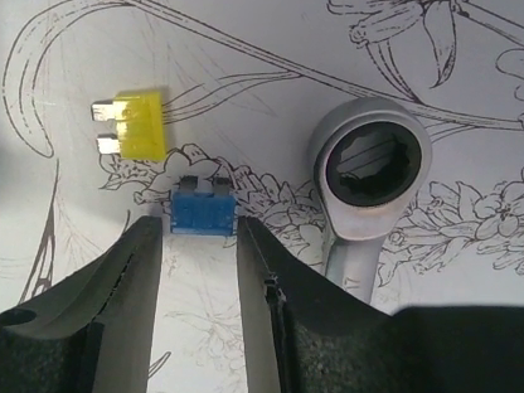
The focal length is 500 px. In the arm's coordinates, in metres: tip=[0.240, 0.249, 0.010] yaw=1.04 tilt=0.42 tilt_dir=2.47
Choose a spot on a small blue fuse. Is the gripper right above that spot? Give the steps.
Small blue fuse: at (207, 214)
Going straight down, the gripper lands at: (187, 227)
Gap right in the picture ≈ 0.005 m
Gap up in the picture ≈ 0.007 m
Picture right, in the arm's axes = (cos(yaw), sin(yaw)) = (cos(1.04), sin(1.04)) = (0.506, 0.862)
Picture up, in the arm's axes = (-sin(yaw), cos(yaw)) = (-0.862, 0.506)
Move = gap right × picture right + gap up × picture up = 0.005 × (0.506, 0.862) + 0.007 × (-0.862, 0.506) = (-0.004, 0.008) m
New position = tip + move = (0.240, 0.249) + (-0.004, 0.008) = (0.236, 0.257) m
Distance to move = √((-0.004)² + 0.008²) = 0.009 m
Lined up (within 0.02 m)? 0.009 < 0.02, so yes
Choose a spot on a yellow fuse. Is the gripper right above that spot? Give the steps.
Yellow fuse: at (136, 111)
Going straight down, the gripper lands at: (187, 227)
Gap right in the picture ≈ -0.013 m
Gap up in the picture ≈ 0.038 m
Picture right, in the arm's axes = (cos(yaw), sin(yaw)) = (cos(1.04), sin(1.04)) = (0.506, 0.862)
Picture up, in the arm's axes = (-sin(yaw), cos(yaw)) = (-0.862, 0.506)
Move = gap right × picture right + gap up × picture up = -0.013 × (0.506, 0.862) + 0.038 × (-0.862, 0.506) = (-0.039, 0.008) m
New position = tip + move = (0.240, 0.249) + (-0.039, 0.008) = (0.201, 0.257) m
Distance to move = √((-0.039)² + 0.008²) = 0.040 m
Lined up (within 0.02 m)? 0.040 ≥ 0.02, so no
